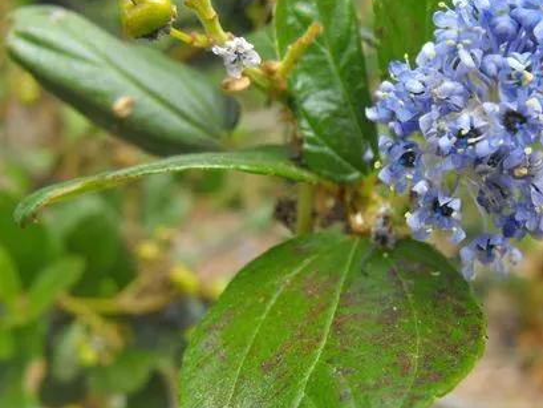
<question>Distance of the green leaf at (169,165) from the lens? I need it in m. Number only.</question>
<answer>0.112</answer>
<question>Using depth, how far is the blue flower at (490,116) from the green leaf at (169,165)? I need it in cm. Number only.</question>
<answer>2.5</answer>
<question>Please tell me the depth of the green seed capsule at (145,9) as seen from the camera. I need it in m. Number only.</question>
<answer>0.113</answer>
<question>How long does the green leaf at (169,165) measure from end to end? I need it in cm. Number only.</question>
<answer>2.3</answer>
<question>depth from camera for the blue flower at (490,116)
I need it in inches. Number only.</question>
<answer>4.4</answer>
